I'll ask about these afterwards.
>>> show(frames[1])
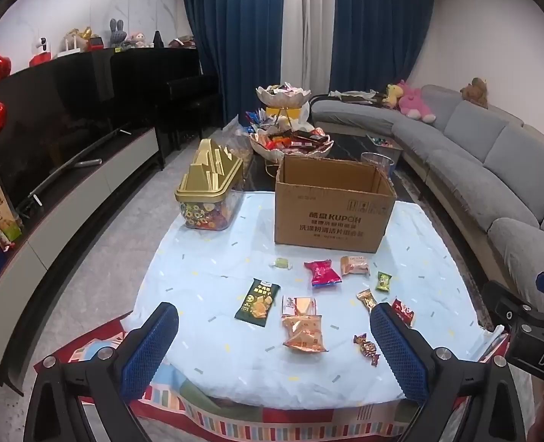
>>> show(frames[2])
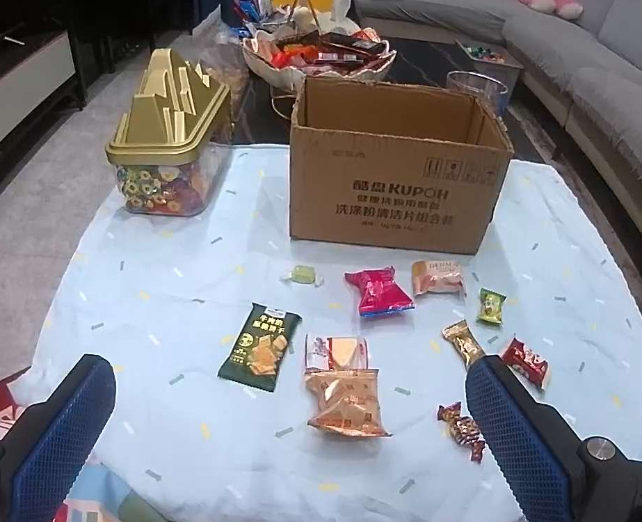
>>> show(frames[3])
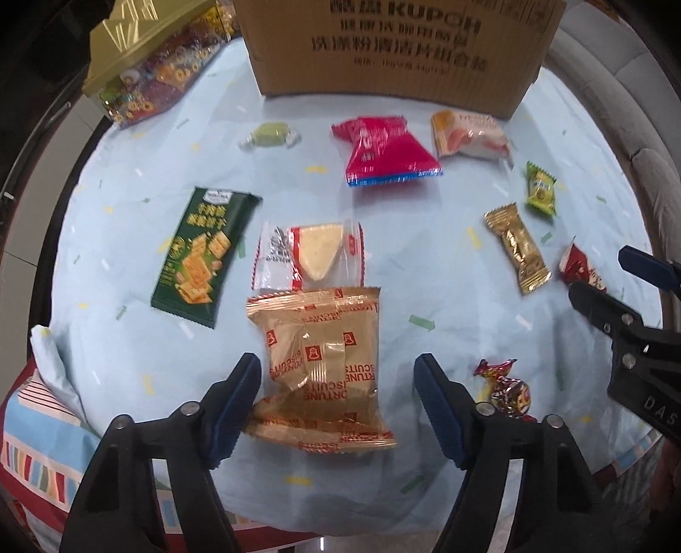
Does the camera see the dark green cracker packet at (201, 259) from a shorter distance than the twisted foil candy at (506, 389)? no
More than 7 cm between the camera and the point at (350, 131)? yes
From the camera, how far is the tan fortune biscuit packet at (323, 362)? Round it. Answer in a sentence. The tan fortune biscuit packet at (323, 362) sits about 10 cm away.
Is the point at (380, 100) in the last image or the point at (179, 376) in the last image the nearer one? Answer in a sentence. The point at (179, 376) in the last image is nearer.
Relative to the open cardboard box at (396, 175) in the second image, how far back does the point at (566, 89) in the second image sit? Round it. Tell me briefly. About 86 cm further away.
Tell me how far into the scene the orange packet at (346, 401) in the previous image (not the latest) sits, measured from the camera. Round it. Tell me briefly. 33 cm.
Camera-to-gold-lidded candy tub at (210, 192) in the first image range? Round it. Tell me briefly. Roughly 49 cm from the viewpoint.
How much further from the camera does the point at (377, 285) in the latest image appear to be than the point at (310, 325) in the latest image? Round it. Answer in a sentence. It's 3 cm farther away.
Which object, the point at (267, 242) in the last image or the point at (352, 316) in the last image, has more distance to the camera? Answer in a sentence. The point at (267, 242) in the last image is the more distant one.
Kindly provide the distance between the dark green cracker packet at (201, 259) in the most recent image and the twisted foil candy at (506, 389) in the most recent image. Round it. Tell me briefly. roughly 19 cm
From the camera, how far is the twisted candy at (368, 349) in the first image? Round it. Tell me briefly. Maybe 30 cm.
